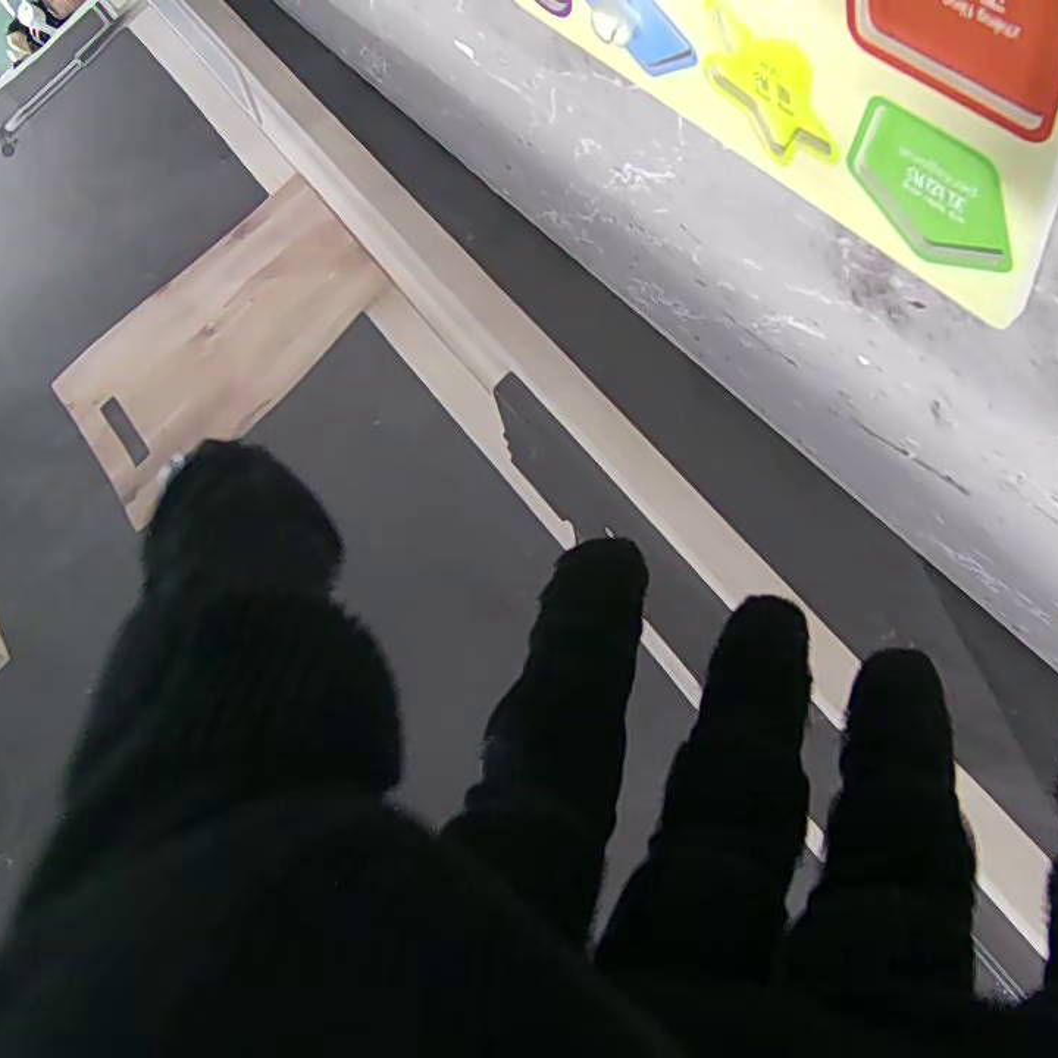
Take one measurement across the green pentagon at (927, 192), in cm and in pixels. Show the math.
Actual size ≈ 4.4 cm
Endpoints: (851, 148), (1010, 240)
Size in pixels = √((1010 − 851)² + (240 − 148)²) = 184 px
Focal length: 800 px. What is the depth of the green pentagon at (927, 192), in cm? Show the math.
Depth = focal length × actual size ÷ size in pixels = 800 × 4.4 ÷ 184 = 19.1 cm
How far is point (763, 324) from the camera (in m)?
0.33
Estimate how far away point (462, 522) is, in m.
0.55
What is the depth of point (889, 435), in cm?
31.2
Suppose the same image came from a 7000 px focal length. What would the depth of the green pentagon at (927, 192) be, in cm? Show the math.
Depth = focal length × actual size ÷ size in pixels = 7000 × 4.4 ÷ 184 = 167.4 cm
